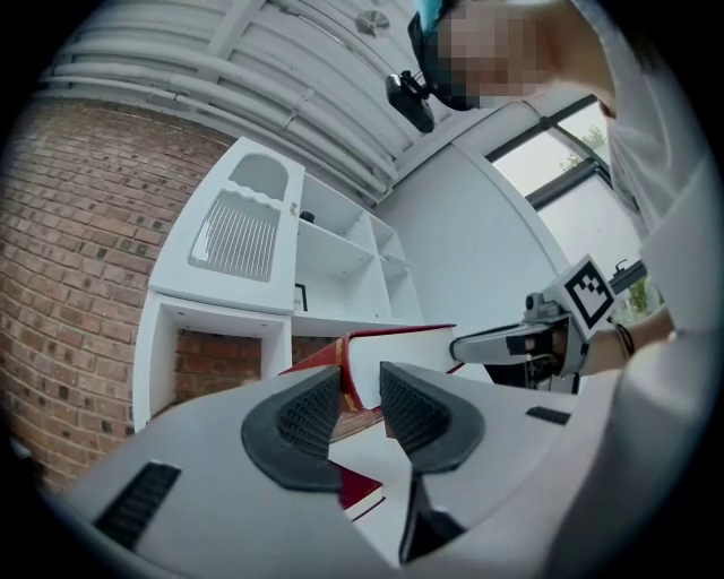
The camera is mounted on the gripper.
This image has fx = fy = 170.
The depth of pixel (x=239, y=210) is 37 centimeters.
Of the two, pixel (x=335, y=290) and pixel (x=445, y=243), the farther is pixel (x=445, y=243).
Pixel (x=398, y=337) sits 14 centimeters from the camera.
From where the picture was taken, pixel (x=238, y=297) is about 30 centimeters away.
